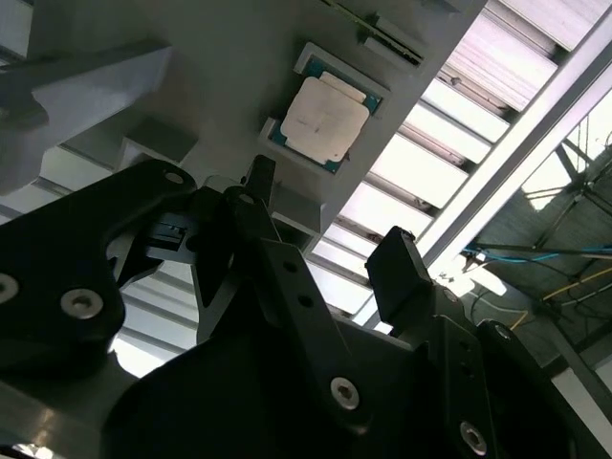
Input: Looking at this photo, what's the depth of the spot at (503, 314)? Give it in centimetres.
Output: Somewhere near 138.4 centimetres.
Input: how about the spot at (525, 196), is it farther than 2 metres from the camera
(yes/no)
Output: no
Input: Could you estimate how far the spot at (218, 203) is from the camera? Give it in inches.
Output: Its depth is about 4.5 inches.
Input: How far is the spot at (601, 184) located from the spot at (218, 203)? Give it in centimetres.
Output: Looks like 135.2 centimetres.
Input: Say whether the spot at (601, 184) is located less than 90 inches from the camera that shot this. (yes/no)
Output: yes
